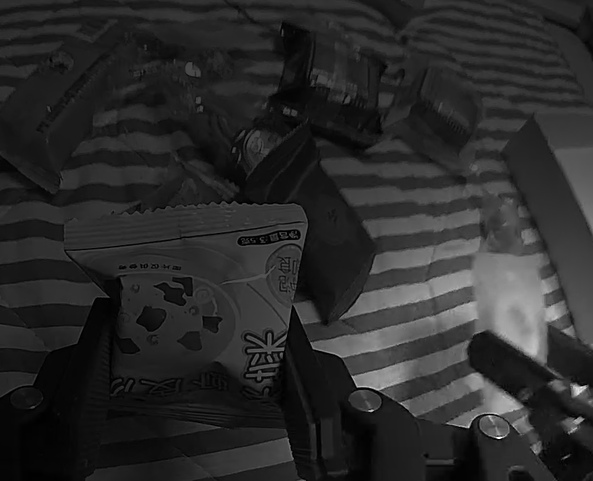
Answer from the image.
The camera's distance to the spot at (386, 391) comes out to 23.7 cm.
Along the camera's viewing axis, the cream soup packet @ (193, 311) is 10.3 cm out.
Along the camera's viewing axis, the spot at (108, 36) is 25.4 cm out.
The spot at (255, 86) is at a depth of 30.1 cm.
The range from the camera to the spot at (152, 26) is 28.7 cm.
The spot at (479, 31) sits 45.6 cm from the camera.
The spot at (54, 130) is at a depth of 21.2 cm.
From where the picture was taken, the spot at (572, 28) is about 64.3 cm away.
